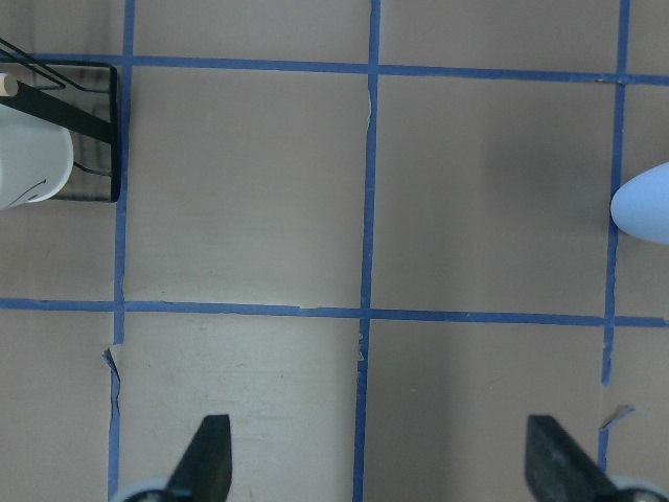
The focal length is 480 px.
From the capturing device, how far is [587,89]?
0.475 metres

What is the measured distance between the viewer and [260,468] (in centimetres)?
48.0

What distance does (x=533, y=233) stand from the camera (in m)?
0.477

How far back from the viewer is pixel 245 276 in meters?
0.477

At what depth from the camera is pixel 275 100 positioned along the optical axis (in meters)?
0.474

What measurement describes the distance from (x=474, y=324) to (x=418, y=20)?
0.303 meters

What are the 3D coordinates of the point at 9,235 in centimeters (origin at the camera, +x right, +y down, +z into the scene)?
(-32.2, -1.7, 47.5)

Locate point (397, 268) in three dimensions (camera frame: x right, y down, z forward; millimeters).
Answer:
(60, 15, 477)

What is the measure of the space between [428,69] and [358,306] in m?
0.242

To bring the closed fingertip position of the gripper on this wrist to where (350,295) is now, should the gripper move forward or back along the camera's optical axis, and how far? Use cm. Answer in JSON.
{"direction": "forward", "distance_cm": 31.7}

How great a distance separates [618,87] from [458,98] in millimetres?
158

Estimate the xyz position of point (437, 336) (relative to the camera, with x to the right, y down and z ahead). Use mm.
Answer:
(99, 82, 479)

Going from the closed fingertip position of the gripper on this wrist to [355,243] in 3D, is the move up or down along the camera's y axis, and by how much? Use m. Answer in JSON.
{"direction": "up", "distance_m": 0.067}

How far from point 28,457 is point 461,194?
0.501 metres

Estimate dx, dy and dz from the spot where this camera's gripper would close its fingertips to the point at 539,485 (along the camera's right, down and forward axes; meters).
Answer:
(0.044, 0.008, -0.025)

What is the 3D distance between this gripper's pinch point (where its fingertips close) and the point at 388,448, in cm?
35.0

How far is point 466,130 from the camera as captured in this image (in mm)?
475

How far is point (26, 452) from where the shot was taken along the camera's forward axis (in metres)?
0.478

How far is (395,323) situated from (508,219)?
151 mm

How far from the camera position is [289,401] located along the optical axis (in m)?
0.479

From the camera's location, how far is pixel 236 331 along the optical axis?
47.8cm

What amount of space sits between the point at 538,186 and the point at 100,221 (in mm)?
431
